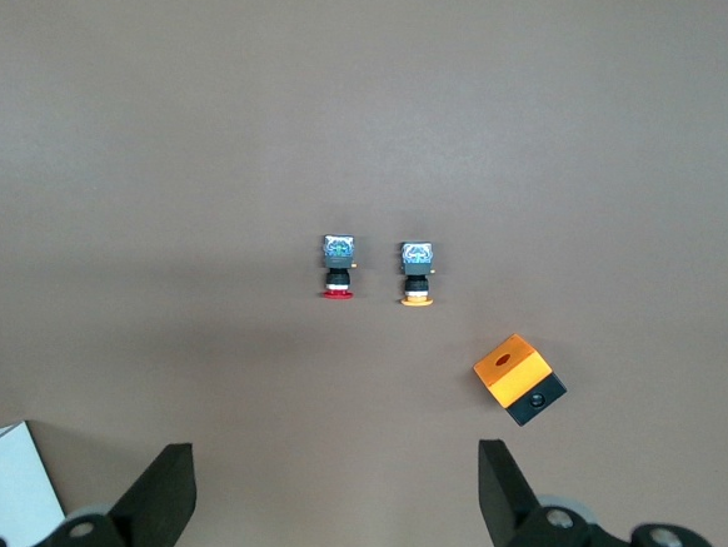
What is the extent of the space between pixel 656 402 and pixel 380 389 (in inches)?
14.65

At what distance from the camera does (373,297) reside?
614mm

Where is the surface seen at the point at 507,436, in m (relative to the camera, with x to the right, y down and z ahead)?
(0.193, 0.219, 0.647)

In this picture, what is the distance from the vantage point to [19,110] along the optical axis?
57.1 cm

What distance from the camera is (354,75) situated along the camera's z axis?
57.1 centimetres

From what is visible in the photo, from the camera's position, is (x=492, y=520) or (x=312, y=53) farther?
(x=312, y=53)

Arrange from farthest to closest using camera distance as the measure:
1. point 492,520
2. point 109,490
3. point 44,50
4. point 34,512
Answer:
point 109,490
point 34,512
point 44,50
point 492,520

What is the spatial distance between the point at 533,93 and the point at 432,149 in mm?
139

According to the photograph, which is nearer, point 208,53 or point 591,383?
point 208,53

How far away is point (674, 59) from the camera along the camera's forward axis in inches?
22.61

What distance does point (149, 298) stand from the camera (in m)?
0.608

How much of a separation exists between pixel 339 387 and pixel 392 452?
11.6 cm

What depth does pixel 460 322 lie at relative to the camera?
2.036 ft

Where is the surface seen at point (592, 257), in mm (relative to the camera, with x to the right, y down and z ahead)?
(290, -21, 610)

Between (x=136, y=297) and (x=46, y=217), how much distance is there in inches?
5.65

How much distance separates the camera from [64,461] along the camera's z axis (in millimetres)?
639

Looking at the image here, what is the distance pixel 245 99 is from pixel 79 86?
19.6 centimetres

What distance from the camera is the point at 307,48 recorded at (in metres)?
0.565

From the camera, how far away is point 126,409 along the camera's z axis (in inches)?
24.81

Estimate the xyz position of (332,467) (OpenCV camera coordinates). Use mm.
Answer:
(-43, 261, 649)

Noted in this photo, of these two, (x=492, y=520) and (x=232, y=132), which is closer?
(x=492, y=520)

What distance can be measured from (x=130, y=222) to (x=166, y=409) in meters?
0.246

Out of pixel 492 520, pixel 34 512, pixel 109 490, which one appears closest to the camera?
pixel 492 520
